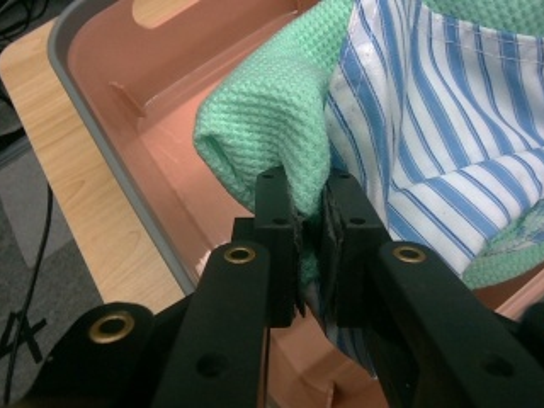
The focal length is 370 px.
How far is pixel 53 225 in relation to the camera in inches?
41.71

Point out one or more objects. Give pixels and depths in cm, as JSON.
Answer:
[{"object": "blue-and-white striped cloth", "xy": [470, 128], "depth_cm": 10.6}, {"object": "pink bin", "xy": [130, 94], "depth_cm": 27.0}, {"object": "green waffle cloth", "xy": [274, 102], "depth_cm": 10.0}]

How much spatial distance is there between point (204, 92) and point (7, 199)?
111.8cm

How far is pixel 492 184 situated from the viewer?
9.9 cm

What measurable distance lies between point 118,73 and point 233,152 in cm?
18.8

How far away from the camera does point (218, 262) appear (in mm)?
73

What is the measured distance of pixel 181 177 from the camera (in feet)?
0.853

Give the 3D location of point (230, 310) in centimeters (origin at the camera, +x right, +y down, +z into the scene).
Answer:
(-0.7, 1.7, 6.1)

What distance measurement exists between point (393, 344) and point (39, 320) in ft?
3.681

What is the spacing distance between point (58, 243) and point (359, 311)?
1.135 metres

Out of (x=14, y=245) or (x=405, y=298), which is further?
(x=14, y=245)

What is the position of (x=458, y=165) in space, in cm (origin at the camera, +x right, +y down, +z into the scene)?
(5.3, -1.1, 10.5)

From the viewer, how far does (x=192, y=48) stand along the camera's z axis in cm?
27.8

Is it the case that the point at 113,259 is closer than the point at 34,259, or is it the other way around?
the point at 113,259

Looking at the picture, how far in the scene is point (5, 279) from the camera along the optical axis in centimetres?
101.7

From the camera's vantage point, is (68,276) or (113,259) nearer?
(113,259)

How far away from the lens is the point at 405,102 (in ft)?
0.358

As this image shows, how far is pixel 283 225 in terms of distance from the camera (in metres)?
0.082
